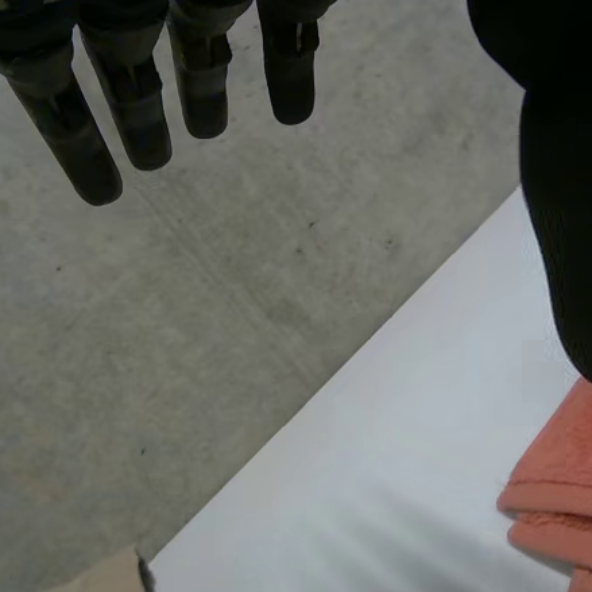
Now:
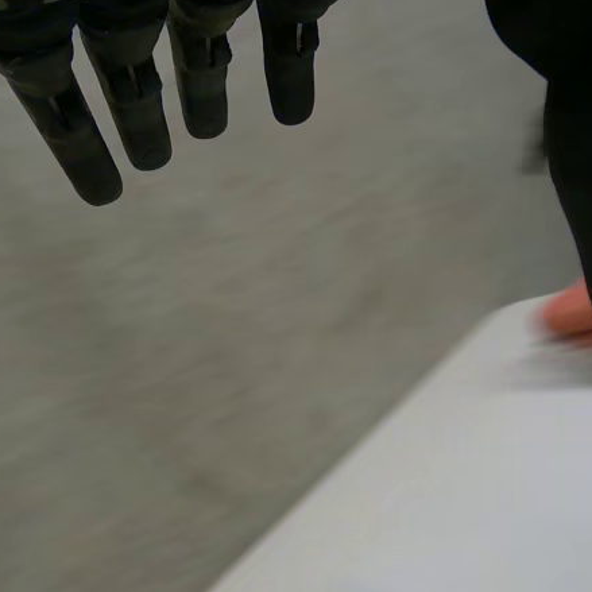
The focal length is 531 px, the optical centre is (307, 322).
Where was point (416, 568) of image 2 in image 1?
[493, 348]
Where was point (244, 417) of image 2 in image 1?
[318, 248]
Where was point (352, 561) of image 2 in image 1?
[431, 356]
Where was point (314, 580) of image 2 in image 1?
[396, 378]
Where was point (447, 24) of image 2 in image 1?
out of view
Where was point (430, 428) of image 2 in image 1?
[509, 238]
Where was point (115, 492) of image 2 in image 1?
[204, 323]
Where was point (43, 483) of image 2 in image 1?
[140, 316]
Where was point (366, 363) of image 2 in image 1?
[438, 187]
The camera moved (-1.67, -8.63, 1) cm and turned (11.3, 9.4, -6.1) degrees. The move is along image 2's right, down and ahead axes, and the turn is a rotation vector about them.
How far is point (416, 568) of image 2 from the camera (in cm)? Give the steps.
In image 1: (493, 348)
Lens distortion: small
Without the rotation = (493, 348) rotated by (-11.3, -9.4, 6.1) degrees = (395, 467)
Disparity in y = 467 − 568 = -101 px
Pixels from centre = 467 − 322 = 145 px
Depth = (focal length × move down − pixels from centre × move ahead) ÷ disparity = (531 × (-8.63) − 145 × 1) ÷ (-101) = (-4582.53 − 145) ÷ (-101) = -4727.53 ÷ (-101) = 46.8 cm
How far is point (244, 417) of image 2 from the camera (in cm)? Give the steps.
In image 1: (318, 248)
Lens distortion: small
Without the rotation = (318, 248) rotated by (-11.3, -9.4, 6.1) degrees = (233, 350)
Disparity in y = 350 − 417 = -67 px
Pixels from centre = 350 − 322 = 28 px
Depth = (focal length × move down − pixels from centre × move ahead) ÷ disparity = (531 × (-8.63) − 28 × 1) ÷ (-67) = (-4582.53 − 28) ÷ (-67) = -4610.53 ÷ (-67) = 68.8 cm
